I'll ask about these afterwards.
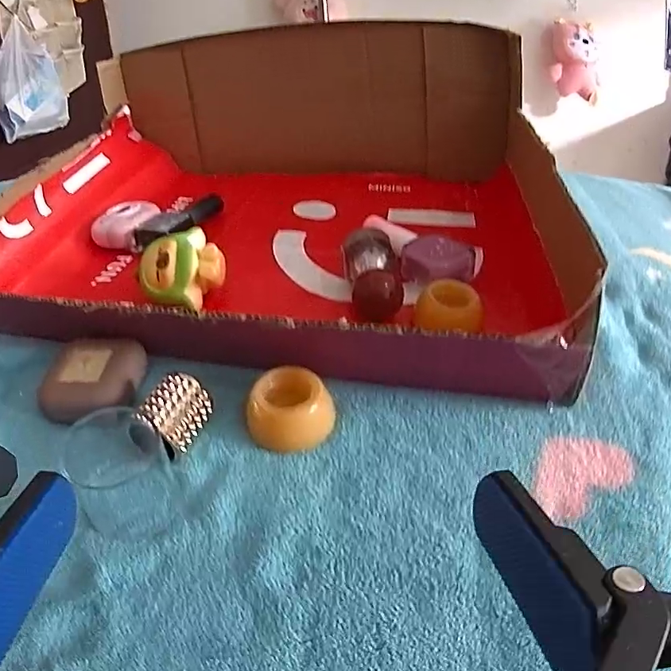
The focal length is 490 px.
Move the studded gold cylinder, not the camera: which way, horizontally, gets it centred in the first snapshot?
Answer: right
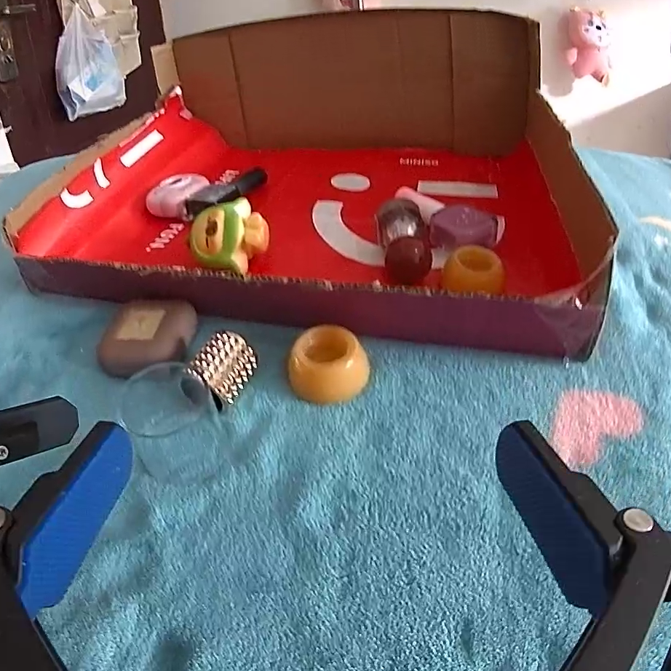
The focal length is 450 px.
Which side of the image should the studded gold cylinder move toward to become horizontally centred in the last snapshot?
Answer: right
